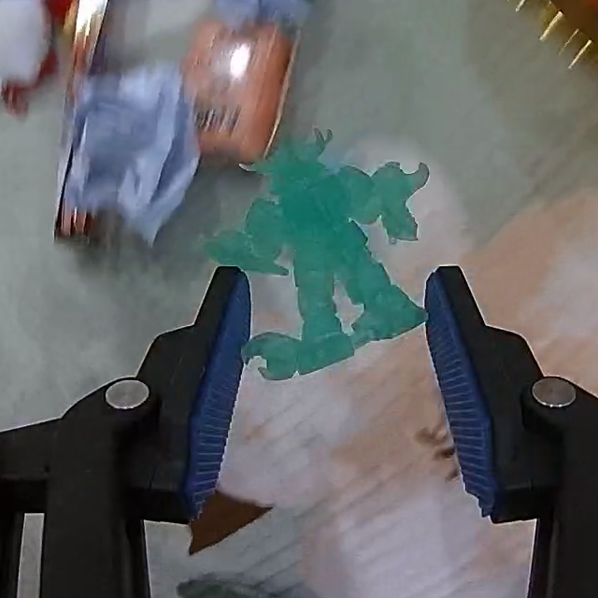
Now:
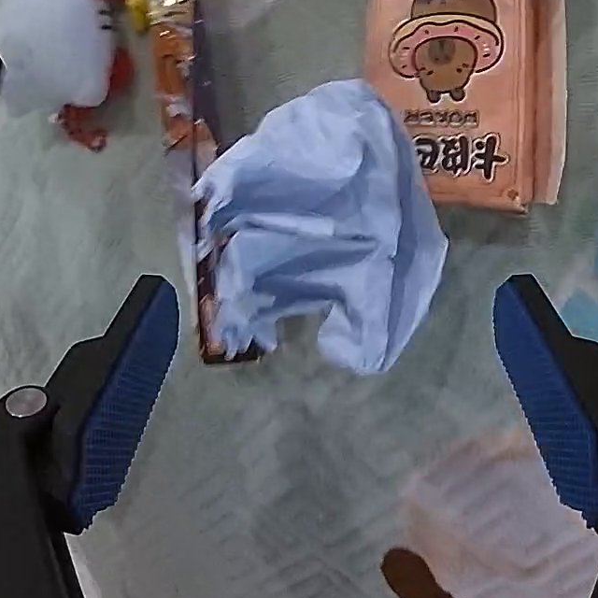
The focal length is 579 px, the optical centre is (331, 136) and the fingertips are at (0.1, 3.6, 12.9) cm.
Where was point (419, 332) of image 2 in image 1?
[181, 211]
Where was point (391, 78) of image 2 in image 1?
[194, 76]
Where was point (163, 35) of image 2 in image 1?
[78, 46]
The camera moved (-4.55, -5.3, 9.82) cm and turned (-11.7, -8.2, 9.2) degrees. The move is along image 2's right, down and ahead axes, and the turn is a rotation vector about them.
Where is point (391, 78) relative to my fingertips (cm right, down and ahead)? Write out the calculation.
Same point in image 1: (194, 76)
Lens distortion: small
Without the rotation = (194, 76) rotated by (11.7, 8.2, -9.2) degrees = (258, -28)
Parallax in x = 258 - 391 = -133 px
Pixels from centre = 258 - 331 = -73 px
Depth = (focal length * move right - pixels from centre * move ahead) / parallax = (579 * (-4.55) - (-73) * 9.82) / (-133) = (-2634.45 - (-716.86)) / (-133) = -1917.59 / (-133) = 14.4 cm
Right of the camera = (x - centre x) * depth / focal length = (391 - 331) * 14.4 / 579 = 1.5 cm
Down from the camera = (y - centre y) * depth / focal length = (78 - 136) * 14.4 / 579 = -1.4 cm
Offset = (right, down, depth) - fingertips = (1.5, -1.4, 14.4) - (0.1, 3.6, 12.9) = (1.4, -5.0, 1.5) cm
Between the fingers? no
